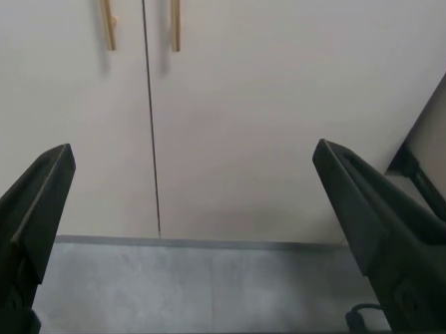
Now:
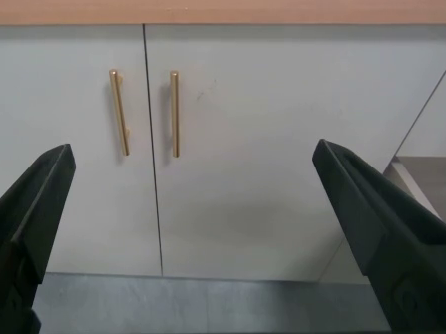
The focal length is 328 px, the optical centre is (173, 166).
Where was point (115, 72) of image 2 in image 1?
out of view
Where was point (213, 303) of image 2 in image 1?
[218, 273]
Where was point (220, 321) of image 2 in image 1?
[226, 292]
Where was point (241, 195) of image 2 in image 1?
[255, 122]
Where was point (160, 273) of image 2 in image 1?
[158, 235]
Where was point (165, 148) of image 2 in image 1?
[162, 46]
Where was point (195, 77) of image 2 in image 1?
out of view
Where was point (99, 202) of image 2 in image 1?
[82, 132]
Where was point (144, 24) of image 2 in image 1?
out of view
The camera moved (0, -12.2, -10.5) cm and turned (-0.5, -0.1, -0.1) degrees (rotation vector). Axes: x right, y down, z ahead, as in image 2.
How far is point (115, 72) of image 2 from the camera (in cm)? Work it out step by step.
Match in image 1: out of view, so can't triangulate
Depth ≈ 40.5 cm
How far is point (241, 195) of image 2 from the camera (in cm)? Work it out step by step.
Match in image 1: (255, 122)
Lens distortion: small
Corrected for the turn = (255, 122) rotated by (0.5, 0.1, 0.1) degrees = (256, 119)
Disparity in y = 119 - 195 = -76 px
Pixels from centre = 119 - 166 = -47 px
Depth = (focal length × move down - pixels from centre × move ahead) / disparity = (328 × (-12.2) - (-47) × (-10.5)) / (-76) = (-4001.6 - 493.5) / (-76) = -4495.1 / (-76) = 59.1 cm
